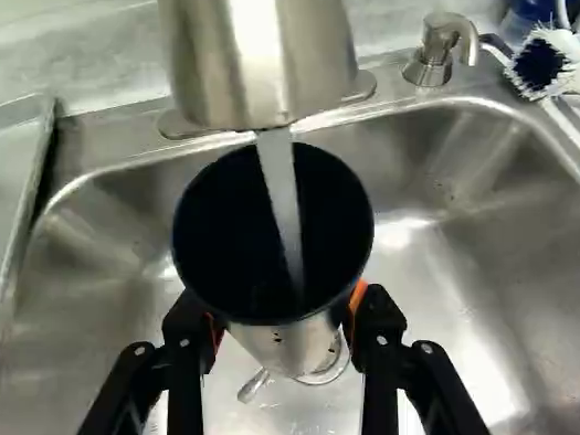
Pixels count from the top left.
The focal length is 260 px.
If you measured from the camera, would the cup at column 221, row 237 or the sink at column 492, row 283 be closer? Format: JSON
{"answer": "cup"}
